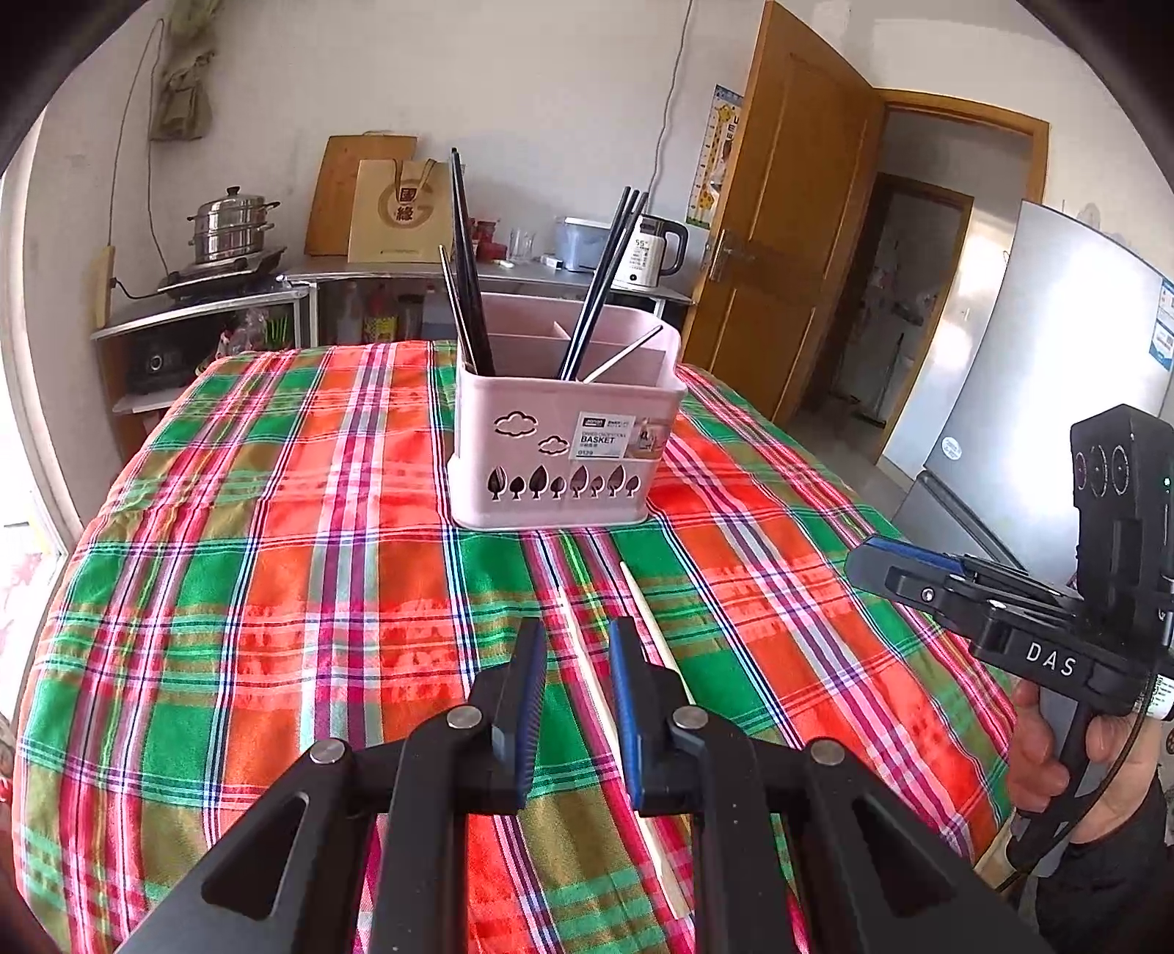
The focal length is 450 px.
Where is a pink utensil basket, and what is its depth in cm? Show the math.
Location: (544, 452)
Endpoints: (455, 408), (672, 429)
Span in the image = √((672 - 455)² + (429 - 408)²) = 218 px
Physical span ≈ 14.2 cm
Depth = focal length · physical span / span in the image = 450 · 14.2 / 218 = 29.3 cm
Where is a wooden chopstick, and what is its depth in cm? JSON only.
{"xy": [666, 875], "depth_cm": 14.6}
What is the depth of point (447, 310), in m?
1.341
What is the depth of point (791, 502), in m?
0.405
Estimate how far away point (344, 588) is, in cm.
23.3
